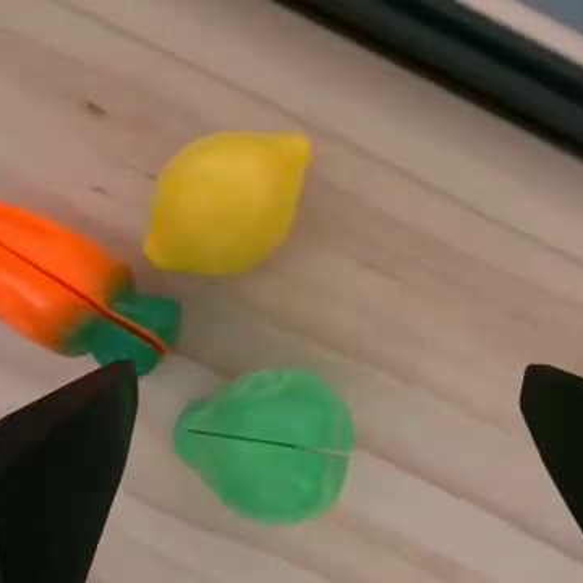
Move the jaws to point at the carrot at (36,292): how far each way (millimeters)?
83 millimeters to the left; 0 millimeters up.
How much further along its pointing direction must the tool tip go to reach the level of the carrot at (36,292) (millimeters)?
56 millimeters.
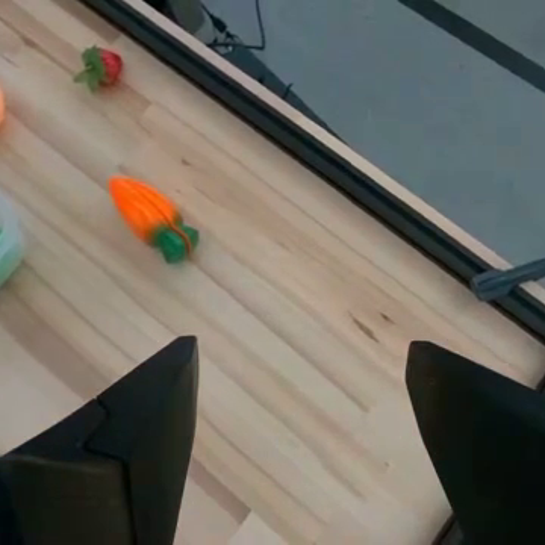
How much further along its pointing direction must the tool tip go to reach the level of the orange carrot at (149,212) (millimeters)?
294 millimeters.
